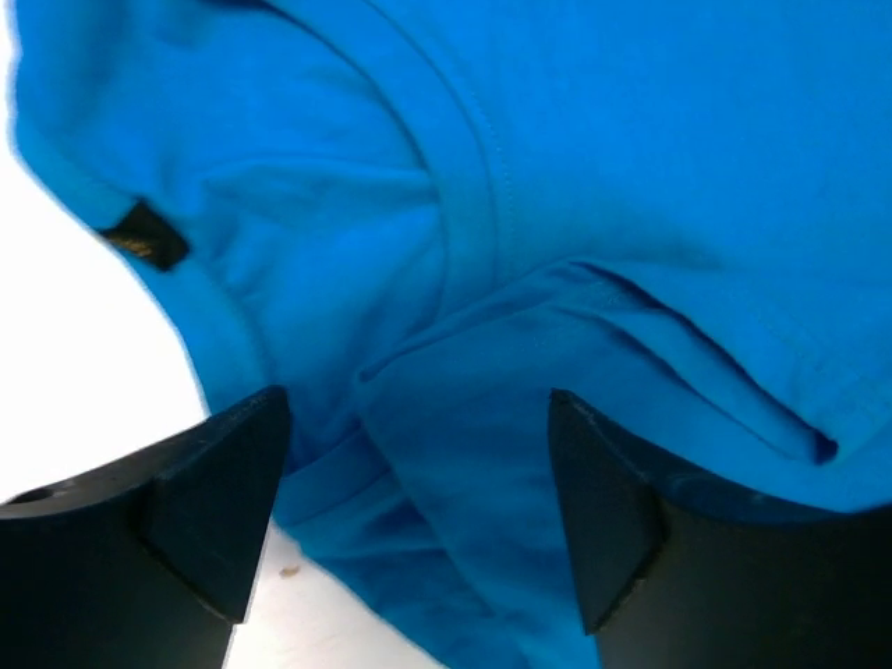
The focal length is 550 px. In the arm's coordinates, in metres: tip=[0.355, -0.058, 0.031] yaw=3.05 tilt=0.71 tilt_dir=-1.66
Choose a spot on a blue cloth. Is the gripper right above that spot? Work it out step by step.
Blue cloth: at (450, 209)
Spot straight below the gripper: (417, 388)
Offset right in the image ≈ 0.009 m
Offset up in the image ≈ 0.051 m
Image right, in the arm's axes = (cos(yaw), sin(yaw)) = (cos(3.05), sin(3.05)) = (-0.996, 0.091)
Image up, in the arm's axes = (-sin(yaw), cos(yaw)) = (-0.091, -0.996)
Move = offset right × image right + offset up × image up = 0.009 × (-0.996, 0.091) + 0.051 × (-0.091, -0.996) = (-0.014, -0.050) m
New position = tip + move = (0.355, -0.058) + (-0.014, -0.050) = (0.341, -0.108) m
Distance to move = √((-0.014)² + (-0.050)²) = 0.052 m
Lined up (within 0.02 m)? 0.052 ≥ 0.02, so no
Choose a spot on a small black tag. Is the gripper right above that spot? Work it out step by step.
Small black tag: at (144, 233)
Spot straight below the gripper: (417, 388)
Offset right in the image ≈ -0.069 m
Offset up in the image ≈ 0.045 m
Image right, in the arm's axes = (cos(yaw), sin(yaw)) = (cos(3.05), sin(3.05)) = (-0.996, 0.091)
Image up, in the arm's axes = (-sin(yaw), cos(yaw)) = (-0.091, -0.996)
Move = offset right × image right + offset up × image up = -0.069 × (-0.996, 0.091) + 0.045 × (-0.091, -0.996) = (0.065, -0.051) m
New position = tip + move = (0.355, -0.058) + (0.065, -0.051) = (0.420, -0.109) m
Distance to move = √(0.065² + (-0.051)²) = 0.083 m
Lined up (within 0.02 m)? 0.083 ≥ 0.02, so no
